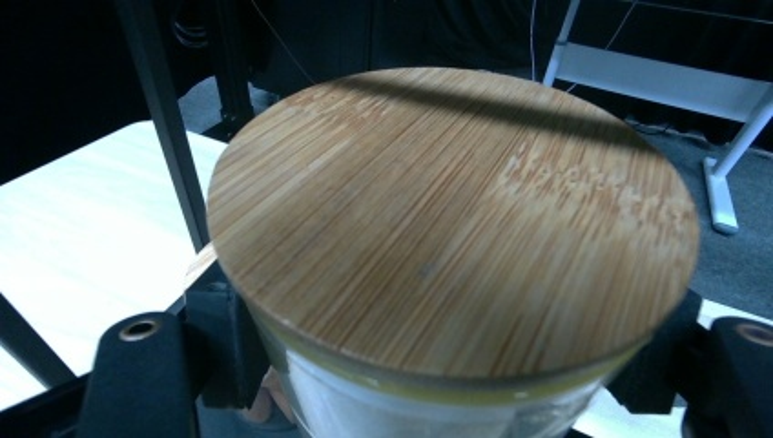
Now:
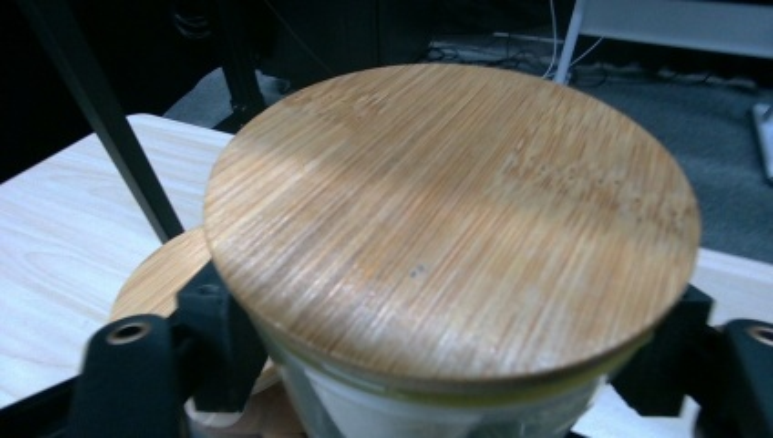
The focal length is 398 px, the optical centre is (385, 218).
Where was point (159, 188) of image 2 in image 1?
[201, 189]
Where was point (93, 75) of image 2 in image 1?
[173, 98]
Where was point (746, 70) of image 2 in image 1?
[699, 125]
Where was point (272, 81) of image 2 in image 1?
[262, 94]
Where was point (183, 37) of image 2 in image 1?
[180, 44]
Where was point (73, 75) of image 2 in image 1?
[159, 98]
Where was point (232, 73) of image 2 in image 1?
[225, 83]
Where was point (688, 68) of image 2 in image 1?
[650, 118]
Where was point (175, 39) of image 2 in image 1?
[172, 45]
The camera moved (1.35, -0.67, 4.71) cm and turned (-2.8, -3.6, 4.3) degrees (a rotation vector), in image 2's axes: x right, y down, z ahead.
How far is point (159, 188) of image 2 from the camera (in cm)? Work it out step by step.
In image 1: (201, 189)
Lens distortion: small
Without the rotation = (201, 189) rotated by (2.8, 3.6, -4.3) degrees = (228, 183)
Disparity in x = 228 - 159 = 69 px
Pixels from centre = 228 - 385 = -157 px
Depth = (focal length * move right - pixels from centre * move ahead) / disparity = (398 * 1.35 - (-157) * 4.71) / 69 = (537.3 - (-739.47)) / 69 = 1276.77 / 69 = 18.5 cm
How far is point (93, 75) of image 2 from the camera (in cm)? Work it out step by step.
In image 1: (173, 98)
Lens distortion: small
Without the rotation = (173, 98) rotated by (2.8, 3.6, -4.3) degrees = (192, 96)
Disparity in x = 192 - 93 = 99 px
Pixels from centre = 192 - 385 = -193 px
Depth = (focal length * move right - pixels from centre * move ahead) / disparity = (398 * 1.35 - (-193) * 4.71) / 99 = (537.3 - (-909.03)) / 99 = 1446.33 / 99 = 14.6 cm
